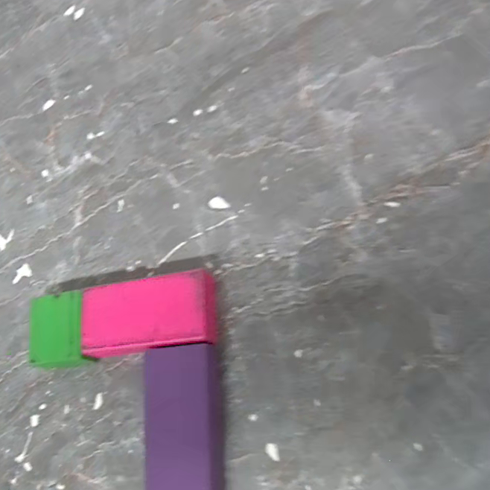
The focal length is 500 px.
Grasp planning: width of the magenta-pink rectangular block near (157, 311)? (Unit: centimetres) Number only.
2.8

What distance separates the magenta-pink rectangular block near (157, 311) from the camera? (Unit: centimetres) Number only.
21.1

Depth estimate for the purple block near (182, 370), please. (Unit: centimetres) Number only.
20.3

